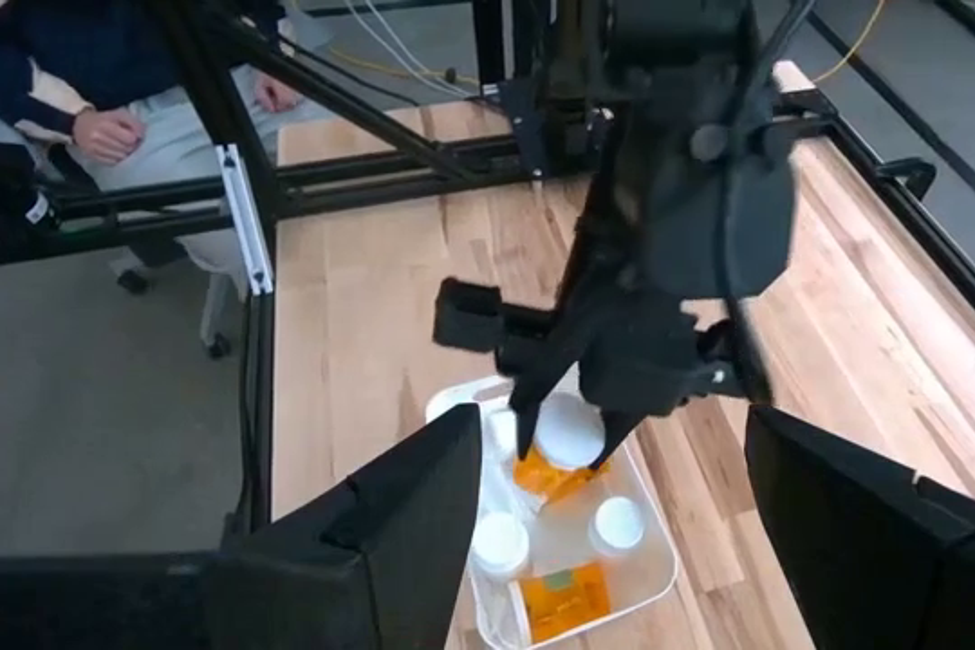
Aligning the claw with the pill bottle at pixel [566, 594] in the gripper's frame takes 0.4 inches to the left and 10.9 inches down.
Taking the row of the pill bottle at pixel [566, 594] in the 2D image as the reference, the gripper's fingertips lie above it.
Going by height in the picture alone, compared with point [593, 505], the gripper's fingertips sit higher.
